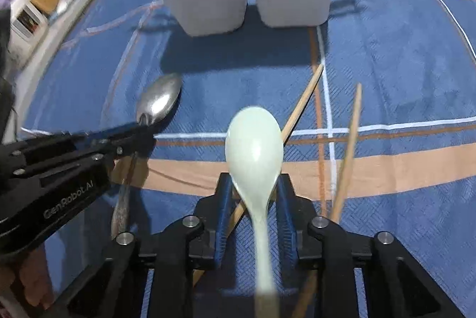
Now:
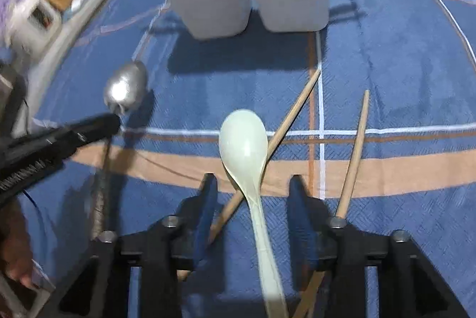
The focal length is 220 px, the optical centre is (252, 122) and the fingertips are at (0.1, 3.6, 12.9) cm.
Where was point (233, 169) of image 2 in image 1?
[241, 173]
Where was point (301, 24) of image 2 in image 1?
[302, 18]
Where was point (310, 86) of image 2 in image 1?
[313, 82]
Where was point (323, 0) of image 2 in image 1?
out of view
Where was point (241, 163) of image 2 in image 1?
[249, 166]
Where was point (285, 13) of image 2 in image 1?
[286, 8]
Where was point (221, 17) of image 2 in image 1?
[218, 12]
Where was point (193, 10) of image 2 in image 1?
[188, 5]
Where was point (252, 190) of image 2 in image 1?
[261, 193]
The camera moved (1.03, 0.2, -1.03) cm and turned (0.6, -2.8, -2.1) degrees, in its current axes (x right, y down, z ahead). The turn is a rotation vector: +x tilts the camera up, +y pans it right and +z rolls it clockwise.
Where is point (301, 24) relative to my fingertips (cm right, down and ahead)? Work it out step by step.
In image 1: (302, 18)
Lens distortion: significant, but it mostly cancels in the depth
Without the rotation = (302, 18) rotated by (-0.6, 2.8, 2.1) degrees = (317, 22)
Disparity in x = 317 - 301 = 16 px
Pixels from centre = 317 - 252 = 65 px
Depth = (focal length * move right - pixels from centre * move ahead) / disparity = (220 * 1.03 - 65 * (-1.03)) / 16 = (226.6 - (-66.95)) / 16 = 293.55 / 16 = 18.3 cm
Right of the camera ~ 4.5 cm
Down from the camera ~ -9.0 cm
From the fingertips = (right, down, depth) - fingertips = (4.5, -9.0, 18.3) - (0.1, 3.6, 12.9) = (4.4, -12.6, 5.4) cm
Between the fingers? no
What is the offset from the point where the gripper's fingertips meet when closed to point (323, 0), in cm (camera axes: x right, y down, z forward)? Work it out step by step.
In image 1: out of view, so can't triangulate
Depth by eye ~ 15.8 cm
Right of the camera ~ 6.0 cm
Down from the camera ~ -10.3 cm
From the fingertips = (right, down, depth) - fingertips = (6.0, -10.3, 15.8) - (0.1, 3.6, 12.9) = (5.9, -13.9, 2.9) cm
Between the fingers? no
